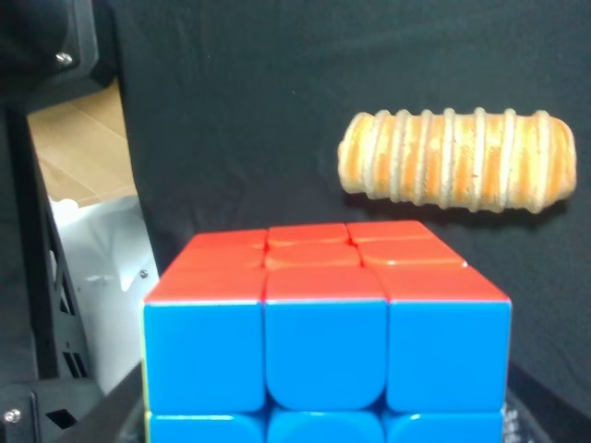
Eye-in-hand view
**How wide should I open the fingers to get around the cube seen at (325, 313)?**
approx. 1.9 cm

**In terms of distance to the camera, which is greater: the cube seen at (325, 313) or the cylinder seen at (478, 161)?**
the cylinder

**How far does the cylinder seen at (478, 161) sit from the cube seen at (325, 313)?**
approx. 27.8 cm

